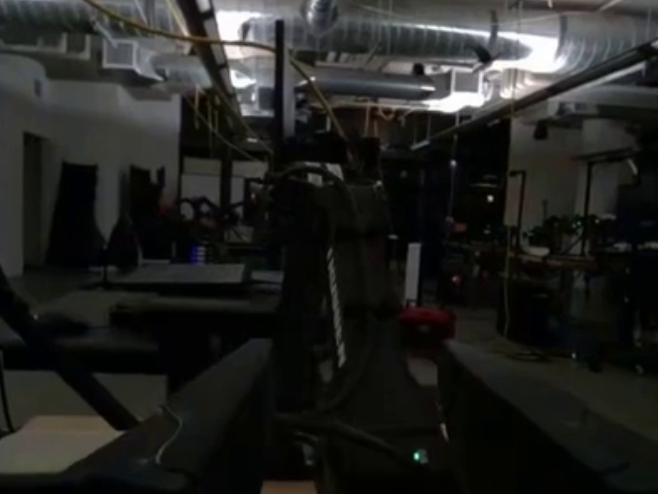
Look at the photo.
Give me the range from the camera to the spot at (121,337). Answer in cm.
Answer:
The spot at (121,337) is at a depth of 100cm.
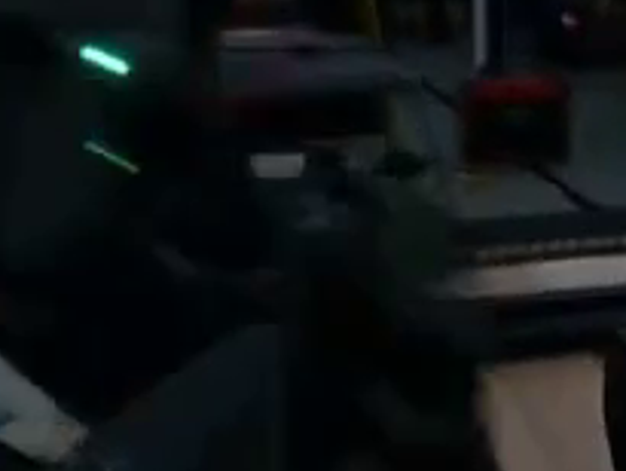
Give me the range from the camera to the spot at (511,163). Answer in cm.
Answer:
The spot at (511,163) is at a depth of 412cm.
